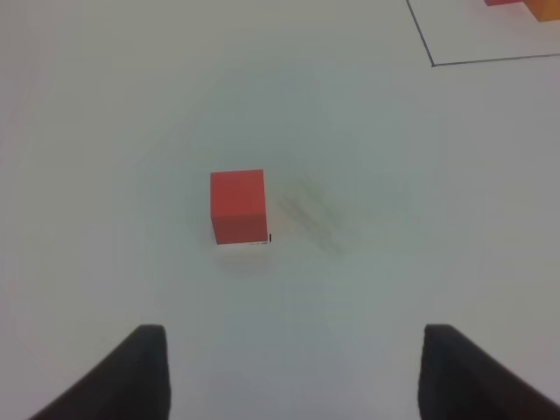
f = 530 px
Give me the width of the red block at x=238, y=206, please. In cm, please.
3.8 cm
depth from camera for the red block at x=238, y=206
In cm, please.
37.2 cm
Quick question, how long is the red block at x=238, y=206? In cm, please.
5.3 cm
